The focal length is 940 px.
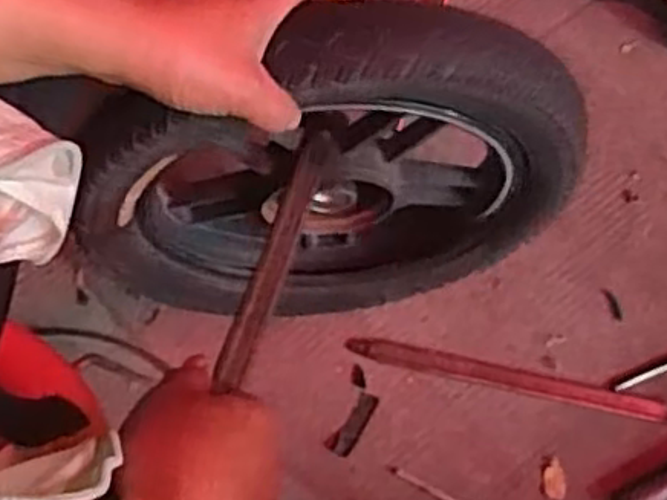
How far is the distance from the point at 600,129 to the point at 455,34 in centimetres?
38.6

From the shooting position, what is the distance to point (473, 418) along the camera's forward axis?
793 mm

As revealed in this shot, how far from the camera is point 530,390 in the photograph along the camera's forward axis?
0.793 meters

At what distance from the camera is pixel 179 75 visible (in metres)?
0.444

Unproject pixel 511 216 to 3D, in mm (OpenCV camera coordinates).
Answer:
(135, -26, 704)

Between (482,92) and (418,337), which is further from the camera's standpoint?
(418,337)

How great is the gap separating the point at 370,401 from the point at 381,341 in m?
0.051

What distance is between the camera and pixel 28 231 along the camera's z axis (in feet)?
1.376

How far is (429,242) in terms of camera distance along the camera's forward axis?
0.756 m

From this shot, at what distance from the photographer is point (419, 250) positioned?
0.758 m

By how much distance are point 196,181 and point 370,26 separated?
209 mm

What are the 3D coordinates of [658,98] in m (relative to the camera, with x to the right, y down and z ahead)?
(0.309, -0.144, 0.865)

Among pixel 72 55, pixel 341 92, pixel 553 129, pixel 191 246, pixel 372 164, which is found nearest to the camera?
pixel 72 55

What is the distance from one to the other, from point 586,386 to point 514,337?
73 mm

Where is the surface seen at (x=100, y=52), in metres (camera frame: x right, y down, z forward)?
(-0.103, -0.088, 0.426)

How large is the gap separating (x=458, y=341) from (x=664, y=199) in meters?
0.233

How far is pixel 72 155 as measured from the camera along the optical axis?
0.409 m

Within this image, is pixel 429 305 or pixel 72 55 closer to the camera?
pixel 72 55

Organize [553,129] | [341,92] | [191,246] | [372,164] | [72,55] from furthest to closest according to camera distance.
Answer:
[191,246], [372,164], [553,129], [341,92], [72,55]

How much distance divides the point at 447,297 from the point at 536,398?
115 millimetres

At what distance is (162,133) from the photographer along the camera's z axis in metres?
0.525

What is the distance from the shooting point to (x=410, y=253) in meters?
0.761

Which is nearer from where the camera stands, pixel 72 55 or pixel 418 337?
pixel 72 55
